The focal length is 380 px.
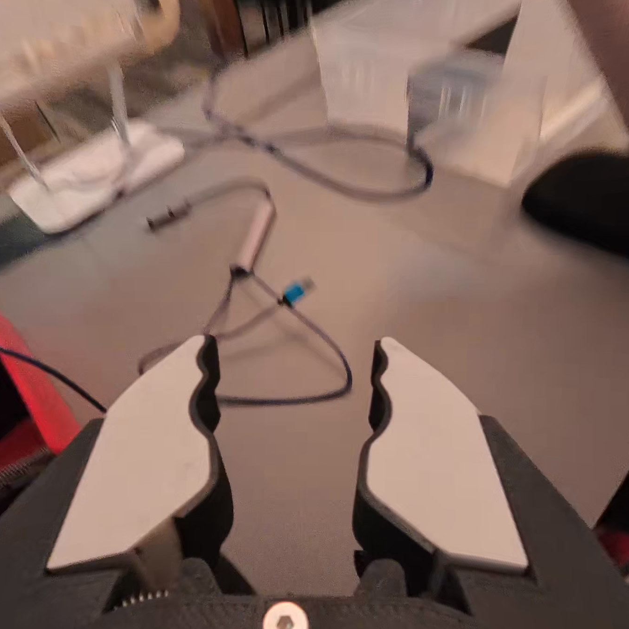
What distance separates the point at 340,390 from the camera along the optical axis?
0.29 meters

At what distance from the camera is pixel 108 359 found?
33.2cm

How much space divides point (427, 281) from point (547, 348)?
110 mm

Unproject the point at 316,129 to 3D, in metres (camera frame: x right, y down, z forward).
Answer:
(0.000, -0.246, 0.558)

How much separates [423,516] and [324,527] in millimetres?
188

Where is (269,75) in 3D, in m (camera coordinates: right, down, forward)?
(-0.078, -0.393, 0.695)

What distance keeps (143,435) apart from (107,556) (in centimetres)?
2.8

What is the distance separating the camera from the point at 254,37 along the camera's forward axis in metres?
3.13

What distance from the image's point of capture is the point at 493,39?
50.6 centimetres

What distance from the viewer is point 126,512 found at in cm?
6.3

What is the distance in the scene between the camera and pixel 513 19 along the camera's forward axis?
51.1 centimetres

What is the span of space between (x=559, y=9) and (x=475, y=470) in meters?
0.60

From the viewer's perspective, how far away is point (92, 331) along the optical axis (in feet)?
1.17

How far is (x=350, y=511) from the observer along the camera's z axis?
228mm

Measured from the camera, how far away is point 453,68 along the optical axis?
15.32 inches

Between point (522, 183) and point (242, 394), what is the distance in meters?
0.36

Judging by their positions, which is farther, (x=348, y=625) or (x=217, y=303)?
(x=217, y=303)

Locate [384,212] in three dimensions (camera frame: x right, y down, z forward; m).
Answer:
(0.073, -0.104, 0.424)

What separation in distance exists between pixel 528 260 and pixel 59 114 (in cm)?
338.0
